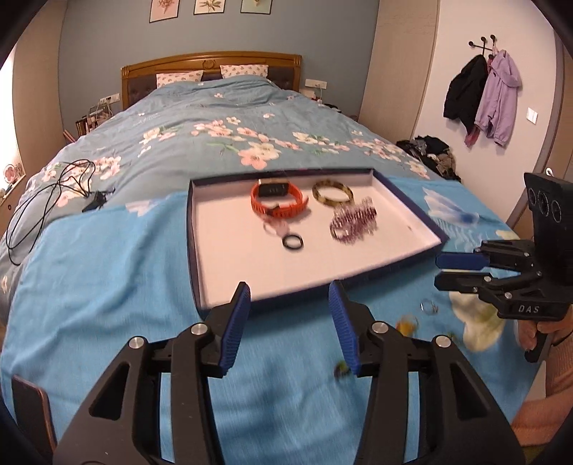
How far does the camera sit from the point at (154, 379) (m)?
~0.057 m.

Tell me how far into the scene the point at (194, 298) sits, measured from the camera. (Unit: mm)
~140 mm.

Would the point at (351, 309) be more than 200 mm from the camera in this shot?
No.

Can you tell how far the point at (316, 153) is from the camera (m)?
~0.636 m.

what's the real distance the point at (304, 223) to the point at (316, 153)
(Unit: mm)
~438 mm.

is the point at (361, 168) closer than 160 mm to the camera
No.

